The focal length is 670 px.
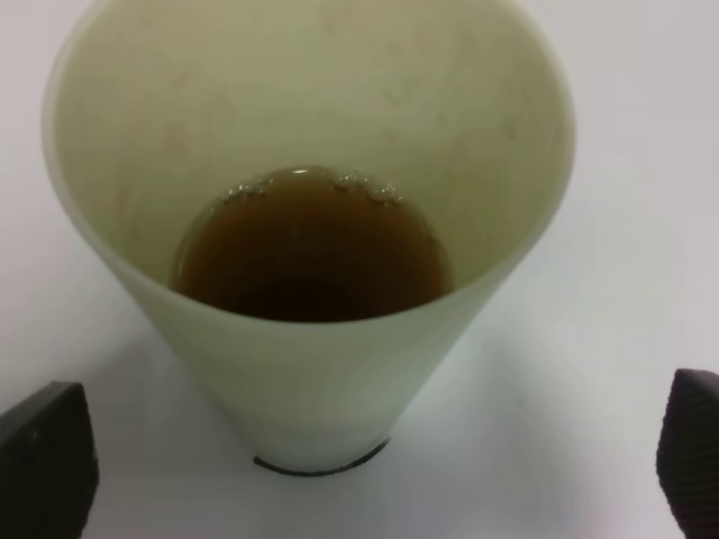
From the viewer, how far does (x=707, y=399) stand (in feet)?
0.348

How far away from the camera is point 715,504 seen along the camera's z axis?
0.320 feet

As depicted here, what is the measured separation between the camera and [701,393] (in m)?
0.108

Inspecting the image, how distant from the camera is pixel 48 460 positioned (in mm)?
93

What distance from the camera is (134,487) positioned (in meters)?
0.174

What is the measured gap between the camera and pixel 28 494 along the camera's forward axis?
0.287ft

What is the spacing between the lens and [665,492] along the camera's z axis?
0.111m

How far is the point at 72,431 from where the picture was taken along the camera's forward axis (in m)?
0.101
